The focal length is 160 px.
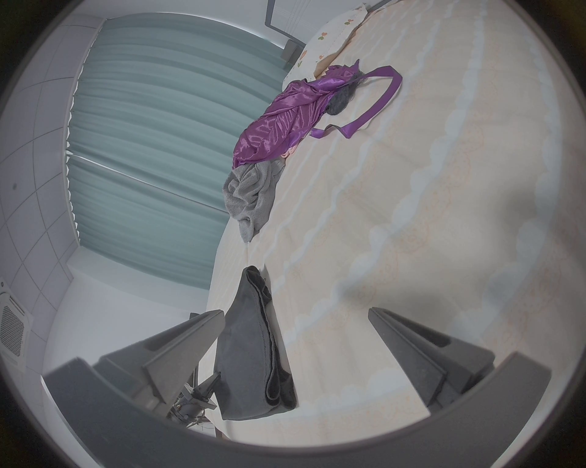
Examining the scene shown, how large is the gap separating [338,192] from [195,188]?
172.0 centimetres

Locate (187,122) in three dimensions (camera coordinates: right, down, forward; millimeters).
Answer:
(-936, -994, 1059)

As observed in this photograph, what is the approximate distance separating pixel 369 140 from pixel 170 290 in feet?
9.770

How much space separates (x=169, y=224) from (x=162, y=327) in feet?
5.630

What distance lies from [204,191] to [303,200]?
5.349ft

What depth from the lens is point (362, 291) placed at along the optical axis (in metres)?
0.107

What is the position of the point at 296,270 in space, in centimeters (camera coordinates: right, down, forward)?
(0.4, 4.4, 18.9)

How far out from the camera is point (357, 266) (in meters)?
0.118

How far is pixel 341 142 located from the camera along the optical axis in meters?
0.189

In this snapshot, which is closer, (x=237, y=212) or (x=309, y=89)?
(x=309, y=89)

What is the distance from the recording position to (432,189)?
8.1cm

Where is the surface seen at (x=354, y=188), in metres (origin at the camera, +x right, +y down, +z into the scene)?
(0.061, -0.045, 0.147)

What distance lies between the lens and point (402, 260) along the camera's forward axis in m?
0.089

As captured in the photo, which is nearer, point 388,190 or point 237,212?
point 388,190

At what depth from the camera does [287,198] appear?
0.290 metres

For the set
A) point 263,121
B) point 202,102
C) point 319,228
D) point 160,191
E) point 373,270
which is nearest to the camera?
point 373,270

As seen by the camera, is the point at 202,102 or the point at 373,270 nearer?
the point at 373,270

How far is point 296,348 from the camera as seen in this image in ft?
0.468

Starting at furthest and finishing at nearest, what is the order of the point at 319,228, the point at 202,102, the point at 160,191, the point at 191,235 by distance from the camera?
the point at 191,235
the point at 160,191
the point at 202,102
the point at 319,228

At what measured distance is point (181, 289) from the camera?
7.175 feet

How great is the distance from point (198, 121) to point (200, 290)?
2.465 metres

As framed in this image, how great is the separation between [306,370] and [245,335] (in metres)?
0.150

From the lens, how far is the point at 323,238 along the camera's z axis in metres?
0.166
